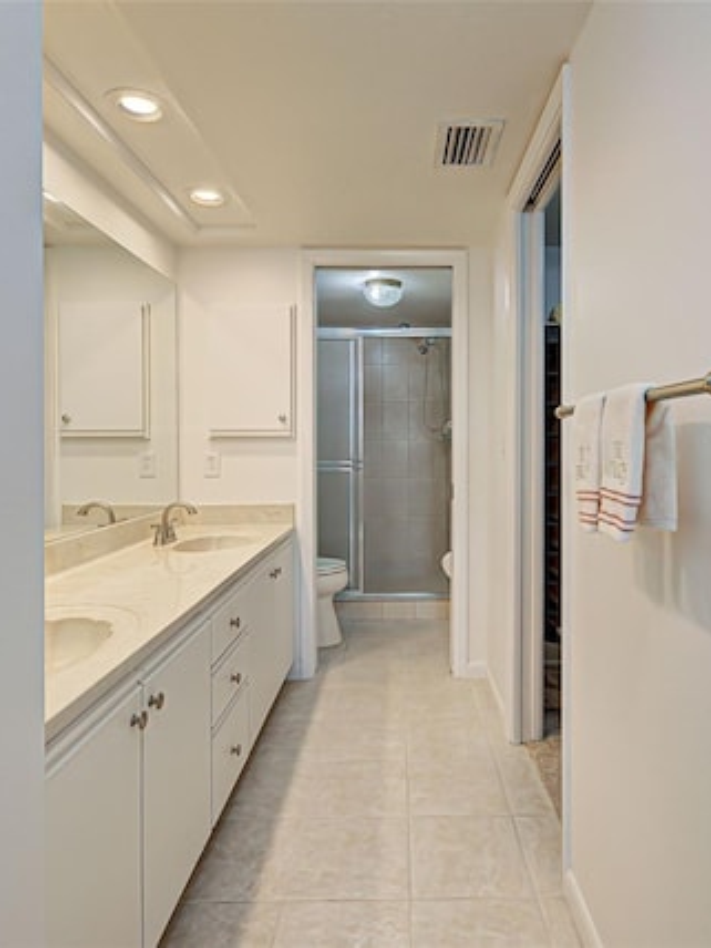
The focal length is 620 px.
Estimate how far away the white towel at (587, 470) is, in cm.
112.7
